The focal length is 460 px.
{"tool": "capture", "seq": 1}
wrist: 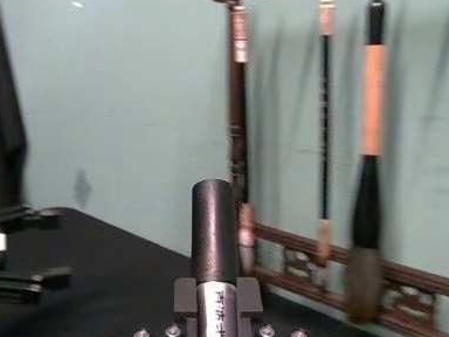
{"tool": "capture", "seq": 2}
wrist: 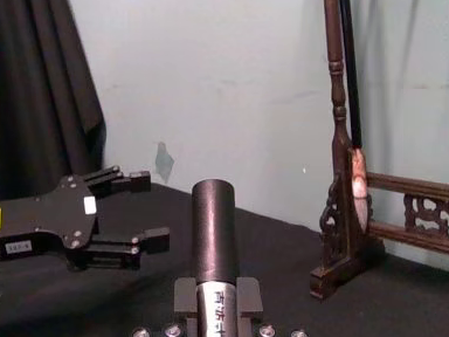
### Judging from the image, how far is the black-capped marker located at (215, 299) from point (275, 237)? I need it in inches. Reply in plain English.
It comes to 16.3 inches.

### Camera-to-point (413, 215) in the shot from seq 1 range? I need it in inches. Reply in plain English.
It's 16.4 inches away.

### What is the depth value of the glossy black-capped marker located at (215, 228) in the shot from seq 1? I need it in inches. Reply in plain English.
The camera is 6.7 inches from the glossy black-capped marker located at (215, 228) in the shot from seq 1.

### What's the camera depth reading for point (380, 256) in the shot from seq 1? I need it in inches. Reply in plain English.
Roughly 14.4 inches.

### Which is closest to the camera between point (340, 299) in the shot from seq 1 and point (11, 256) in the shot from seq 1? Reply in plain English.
Point (340, 299) in the shot from seq 1 is in front.

